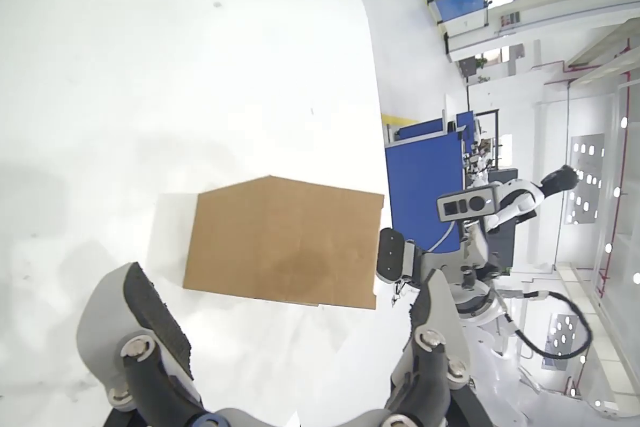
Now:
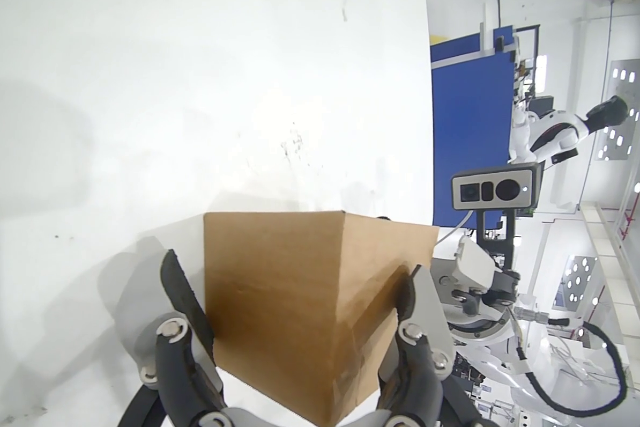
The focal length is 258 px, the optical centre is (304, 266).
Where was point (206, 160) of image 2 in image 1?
[223, 182]
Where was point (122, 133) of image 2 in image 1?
[186, 164]
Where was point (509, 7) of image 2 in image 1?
[476, 94]
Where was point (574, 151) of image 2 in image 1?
[532, 212]
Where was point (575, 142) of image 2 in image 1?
[532, 205]
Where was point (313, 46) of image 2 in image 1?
[288, 130]
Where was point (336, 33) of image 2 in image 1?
[304, 123]
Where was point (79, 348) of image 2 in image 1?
[149, 261]
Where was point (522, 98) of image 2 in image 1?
[482, 169]
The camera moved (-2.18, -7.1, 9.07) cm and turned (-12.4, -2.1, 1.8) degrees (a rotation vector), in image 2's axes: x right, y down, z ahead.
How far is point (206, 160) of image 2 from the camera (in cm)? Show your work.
Match in image 1: (223, 182)
Lens distortion: small
Corrected for the turn = (223, 182) rotated by (12.4, 2.1, -1.8) degrees = (222, 119)
Shift in y = 119 - 160 = -41 px
Pixels from centre = 119 - 266 = -147 px
Depth = (focal length · move down - pixels from centre · move ahead) / shift = (258 · (-7.1) - (-147) · 9.07) / (-41) = (-1831.8 - (-1333.29)) / (-41) = -498.51 / (-41) = 12.2 cm
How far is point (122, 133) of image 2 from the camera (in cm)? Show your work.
Match in image 1: (186, 164)
Lens distortion: too large to triangulate
Depth ≈ 9.4 cm
